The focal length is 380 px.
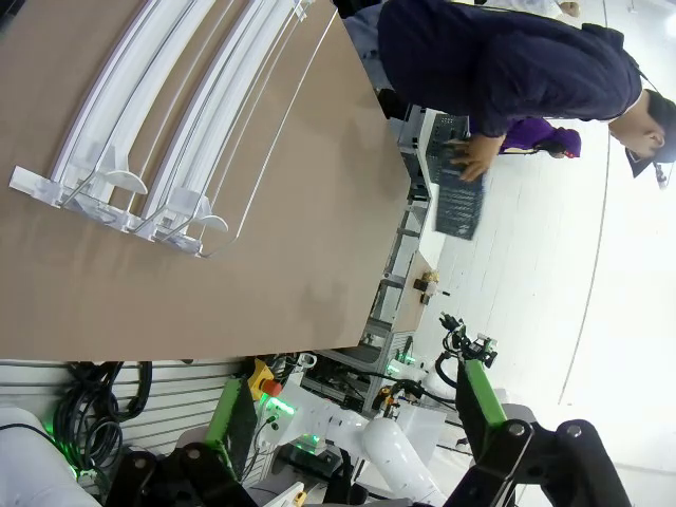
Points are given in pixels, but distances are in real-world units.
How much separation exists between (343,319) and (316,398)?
24.6 centimetres

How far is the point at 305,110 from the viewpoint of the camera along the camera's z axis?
0.572 m

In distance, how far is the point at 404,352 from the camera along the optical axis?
310.5 centimetres

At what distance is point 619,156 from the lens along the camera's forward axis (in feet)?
12.908

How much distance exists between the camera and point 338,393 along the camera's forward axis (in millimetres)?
2791

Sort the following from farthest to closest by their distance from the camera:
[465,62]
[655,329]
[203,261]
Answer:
[655,329] > [465,62] > [203,261]

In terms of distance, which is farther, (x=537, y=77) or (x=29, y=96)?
(x=537, y=77)

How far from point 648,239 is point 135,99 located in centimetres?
519.0

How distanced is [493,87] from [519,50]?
0.331 feet

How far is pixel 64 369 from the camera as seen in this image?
1.390ft

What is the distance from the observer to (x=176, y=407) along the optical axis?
684 mm

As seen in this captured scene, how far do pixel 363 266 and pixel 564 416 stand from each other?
12.912 ft

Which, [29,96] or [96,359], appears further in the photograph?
[96,359]

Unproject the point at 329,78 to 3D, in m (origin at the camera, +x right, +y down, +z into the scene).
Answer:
(-0.016, -0.307, 0.604)

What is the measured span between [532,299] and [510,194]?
4.320ft

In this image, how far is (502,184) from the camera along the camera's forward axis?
175.53 inches

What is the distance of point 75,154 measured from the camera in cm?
25.7

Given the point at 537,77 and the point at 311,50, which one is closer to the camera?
the point at 311,50

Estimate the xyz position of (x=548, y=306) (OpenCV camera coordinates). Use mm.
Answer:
(2420, 547, 3945)

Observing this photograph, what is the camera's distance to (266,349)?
675 mm

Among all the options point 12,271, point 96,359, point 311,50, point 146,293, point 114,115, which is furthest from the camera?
point 311,50

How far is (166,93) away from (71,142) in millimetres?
116

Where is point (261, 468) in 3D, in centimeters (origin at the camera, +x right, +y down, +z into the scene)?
(-25.2, 68.4, 111.1)
